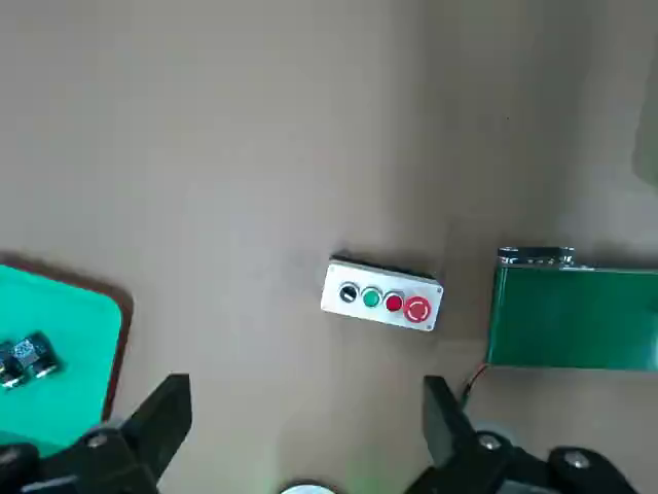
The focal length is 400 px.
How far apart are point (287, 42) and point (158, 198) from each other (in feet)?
1.002

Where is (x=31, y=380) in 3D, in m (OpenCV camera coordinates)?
(-0.513, 0.219, 0.678)

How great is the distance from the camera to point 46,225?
25.00 inches

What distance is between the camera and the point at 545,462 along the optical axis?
0.319 ft

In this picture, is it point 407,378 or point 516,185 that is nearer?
point 516,185

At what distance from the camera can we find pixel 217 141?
1.990ft

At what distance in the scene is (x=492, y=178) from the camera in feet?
2.004

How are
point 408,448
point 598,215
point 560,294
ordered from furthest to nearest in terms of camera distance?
1. point 408,448
2. point 598,215
3. point 560,294

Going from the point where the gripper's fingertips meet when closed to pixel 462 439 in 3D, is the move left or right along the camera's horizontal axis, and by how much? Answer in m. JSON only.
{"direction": "right", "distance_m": 0.042}

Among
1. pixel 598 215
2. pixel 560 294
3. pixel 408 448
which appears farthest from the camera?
pixel 408 448

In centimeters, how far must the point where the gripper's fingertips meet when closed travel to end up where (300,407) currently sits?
57.6

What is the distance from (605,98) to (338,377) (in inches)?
23.50

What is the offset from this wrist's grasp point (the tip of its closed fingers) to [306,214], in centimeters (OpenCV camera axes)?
(-2.9, -11.0, 47.0)

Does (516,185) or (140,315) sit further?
(140,315)

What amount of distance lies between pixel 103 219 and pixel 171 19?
1.051ft

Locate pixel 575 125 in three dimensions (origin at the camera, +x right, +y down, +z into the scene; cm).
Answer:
(36.7, -19.2, 59.4)

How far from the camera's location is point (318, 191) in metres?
0.619

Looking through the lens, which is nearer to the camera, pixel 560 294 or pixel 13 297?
pixel 560 294

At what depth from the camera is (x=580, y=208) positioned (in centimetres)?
61.7

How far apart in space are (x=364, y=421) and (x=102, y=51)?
28.30 inches

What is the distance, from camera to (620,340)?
0.586 meters

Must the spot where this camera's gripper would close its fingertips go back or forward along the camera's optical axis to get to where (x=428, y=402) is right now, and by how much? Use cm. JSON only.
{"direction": "back", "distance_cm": 2.1}

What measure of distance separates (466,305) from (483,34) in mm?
408

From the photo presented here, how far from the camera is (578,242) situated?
627 mm

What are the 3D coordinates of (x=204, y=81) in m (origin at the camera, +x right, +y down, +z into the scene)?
(-0.188, -0.254, 0.590)

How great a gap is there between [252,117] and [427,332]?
1.441 ft

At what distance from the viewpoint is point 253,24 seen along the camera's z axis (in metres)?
0.574
